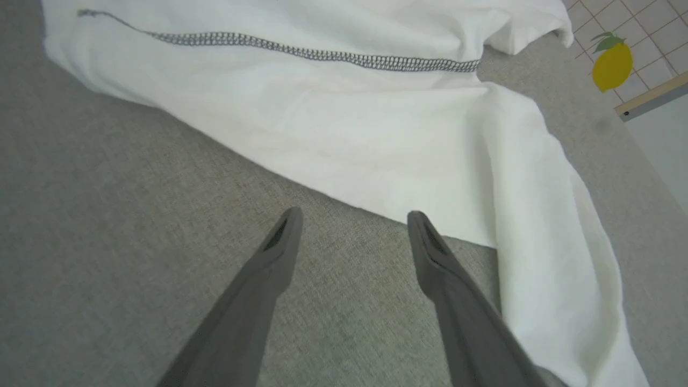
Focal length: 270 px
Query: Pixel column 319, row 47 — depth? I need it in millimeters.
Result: approximately 150 millimetres
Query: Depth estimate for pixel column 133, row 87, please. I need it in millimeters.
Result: approximately 120 millimetres
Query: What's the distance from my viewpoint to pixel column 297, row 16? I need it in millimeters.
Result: approximately 145 millimetres
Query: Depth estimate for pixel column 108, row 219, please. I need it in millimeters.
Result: approximately 110 millimetres
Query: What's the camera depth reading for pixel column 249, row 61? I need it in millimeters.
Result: approximately 135 millimetres
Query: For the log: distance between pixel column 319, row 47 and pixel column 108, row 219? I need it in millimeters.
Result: approximately 133 millimetres
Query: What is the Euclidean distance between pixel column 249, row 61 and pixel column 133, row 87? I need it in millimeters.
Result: approximately 55 millimetres
